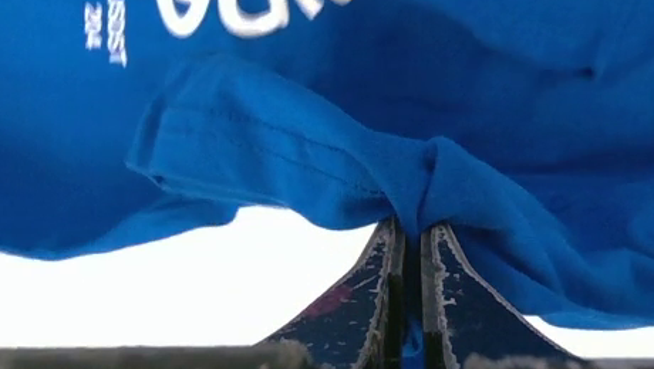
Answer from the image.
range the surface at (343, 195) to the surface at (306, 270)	16.2 cm
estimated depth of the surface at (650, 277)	22.1 cm
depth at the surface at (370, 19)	25.7 cm
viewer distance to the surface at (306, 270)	30.4 cm
